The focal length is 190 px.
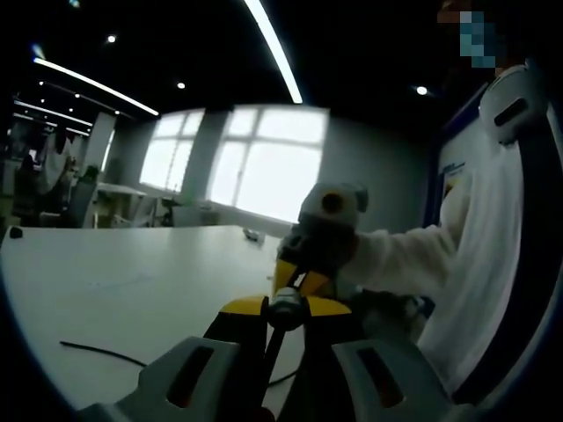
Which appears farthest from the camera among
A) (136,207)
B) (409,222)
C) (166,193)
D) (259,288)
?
(166,193)

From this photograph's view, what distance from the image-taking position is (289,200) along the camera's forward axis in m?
2.552

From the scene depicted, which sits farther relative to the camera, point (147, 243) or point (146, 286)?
point (147, 243)

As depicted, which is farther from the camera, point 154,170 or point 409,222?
point 154,170

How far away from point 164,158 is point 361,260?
4.031m

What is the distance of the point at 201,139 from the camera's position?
2.912m

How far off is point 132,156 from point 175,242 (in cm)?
444.8

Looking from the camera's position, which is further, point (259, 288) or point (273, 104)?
point (273, 104)

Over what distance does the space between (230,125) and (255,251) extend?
2401 millimetres

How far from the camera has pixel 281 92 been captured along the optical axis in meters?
2.580

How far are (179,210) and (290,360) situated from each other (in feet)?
4.885

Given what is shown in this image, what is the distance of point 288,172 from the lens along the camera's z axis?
2560 mm

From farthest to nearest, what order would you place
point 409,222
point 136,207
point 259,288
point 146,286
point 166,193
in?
point 166,193, point 136,207, point 409,222, point 259,288, point 146,286

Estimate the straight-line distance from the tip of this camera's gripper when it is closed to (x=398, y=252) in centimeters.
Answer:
26.3

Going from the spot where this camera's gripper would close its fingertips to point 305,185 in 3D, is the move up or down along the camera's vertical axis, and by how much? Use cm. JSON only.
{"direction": "up", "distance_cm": 40.9}

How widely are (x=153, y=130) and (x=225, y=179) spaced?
8.669 feet

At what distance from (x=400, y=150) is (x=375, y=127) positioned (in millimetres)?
488

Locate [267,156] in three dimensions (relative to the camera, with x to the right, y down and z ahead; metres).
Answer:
(-0.239, -0.805, 2.643)

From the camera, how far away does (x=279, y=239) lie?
2018mm

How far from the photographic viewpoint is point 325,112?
238.9 cm

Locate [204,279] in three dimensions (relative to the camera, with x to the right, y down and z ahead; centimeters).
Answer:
(-32.5, 27.5, 67.6)

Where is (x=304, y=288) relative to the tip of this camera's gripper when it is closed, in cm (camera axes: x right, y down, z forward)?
(1.5, 1.2, 4.5)

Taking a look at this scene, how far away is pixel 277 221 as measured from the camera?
8.393 feet

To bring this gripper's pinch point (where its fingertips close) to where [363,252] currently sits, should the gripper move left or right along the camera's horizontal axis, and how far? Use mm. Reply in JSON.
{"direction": "right", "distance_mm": 128}

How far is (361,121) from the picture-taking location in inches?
88.56

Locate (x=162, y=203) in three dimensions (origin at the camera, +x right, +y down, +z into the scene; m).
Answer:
(-2.009, -0.136, 2.594)

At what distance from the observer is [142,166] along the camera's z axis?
335.5 centimetres
